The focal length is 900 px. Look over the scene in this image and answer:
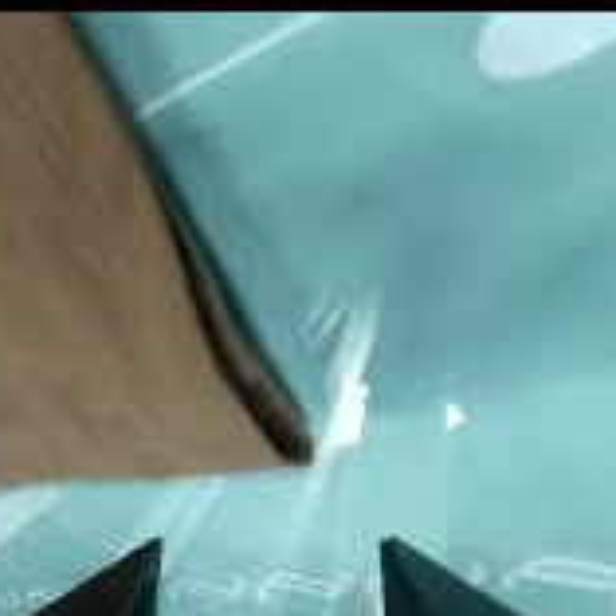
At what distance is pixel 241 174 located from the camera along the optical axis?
0.563 ft

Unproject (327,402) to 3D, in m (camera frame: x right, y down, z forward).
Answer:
(0.004, 0.021, 0.199)

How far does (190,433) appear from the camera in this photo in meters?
0.22

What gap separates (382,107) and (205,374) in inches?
3.01

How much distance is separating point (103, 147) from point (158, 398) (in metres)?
0.06

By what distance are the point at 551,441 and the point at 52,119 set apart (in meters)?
0.12

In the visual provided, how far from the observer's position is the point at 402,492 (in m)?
0.21

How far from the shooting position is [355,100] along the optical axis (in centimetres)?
15.4

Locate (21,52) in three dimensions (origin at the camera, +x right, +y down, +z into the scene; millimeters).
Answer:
(-53, -47, 168)

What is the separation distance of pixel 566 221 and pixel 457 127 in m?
0.02

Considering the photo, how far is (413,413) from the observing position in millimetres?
191

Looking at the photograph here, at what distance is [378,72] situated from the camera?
0.15m

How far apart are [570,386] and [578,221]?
0.04m

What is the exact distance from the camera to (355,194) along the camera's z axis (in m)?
0.17

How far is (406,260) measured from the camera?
0.556ft

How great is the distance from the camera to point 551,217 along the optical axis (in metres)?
0.15

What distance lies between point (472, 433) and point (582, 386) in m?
0.03

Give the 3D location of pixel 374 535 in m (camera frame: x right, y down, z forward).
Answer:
(0.017, 0.057, 0.220)
